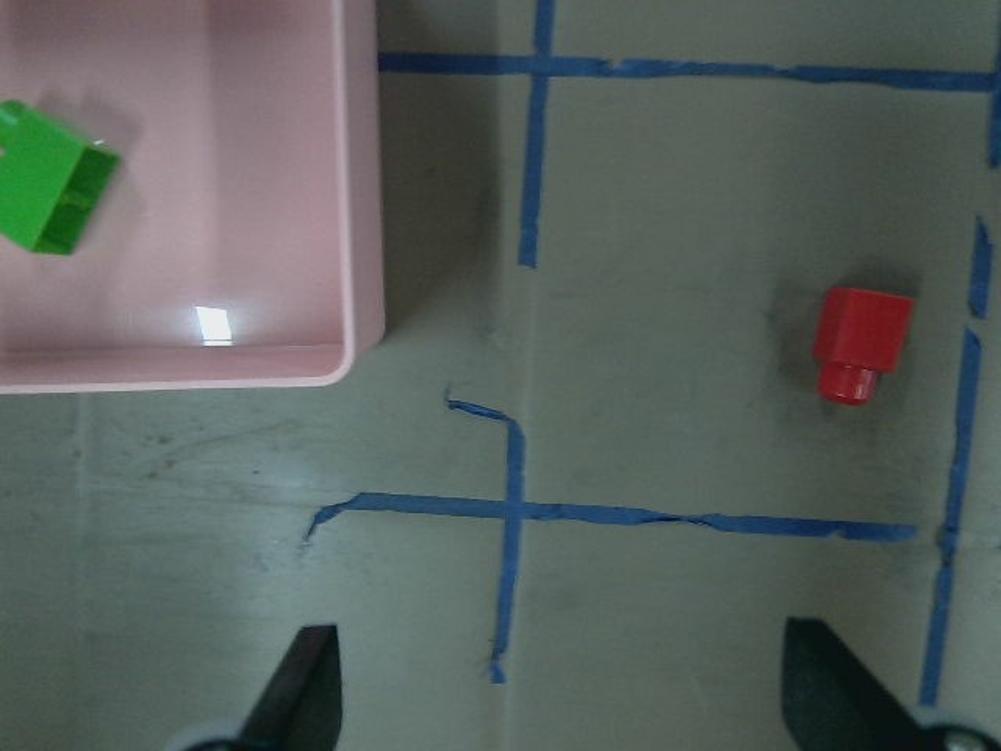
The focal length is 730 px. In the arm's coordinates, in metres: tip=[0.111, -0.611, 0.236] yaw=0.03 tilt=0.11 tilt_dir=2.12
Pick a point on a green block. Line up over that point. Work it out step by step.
Green block: pixel (53, 171)
Going straight down, the gripper lands at: (550, 471)
Error right in the picture ~ -0.245 m
Error up in the picture ~ 0.163 m
Picture right, in the arm's axes = (cos(yaw), sin(yaw)) = (cos(0.03), sin(0.03)) = (1.000, 0.030)
Picture up, in the arm's axes = (-sin(yaw), cos(yaw)) = (-0.030, 1.000)
Move = error right * picture right + error up * picture up = -0.245 * (1.000, 0.030) + 0.163 * (-0.030, 1.000) = (-0.250, 0.156) m
Target = tip + move = (0.111, -0.611) + (-0.250, 0.156) = (-0.139, -0.455) m
Length of the move = sqrt((-0.250)**2 + 0.156**2) = 0.295 m
Lined up to begin with (within 0.02 m)? 0.295 >= 0.02, so no
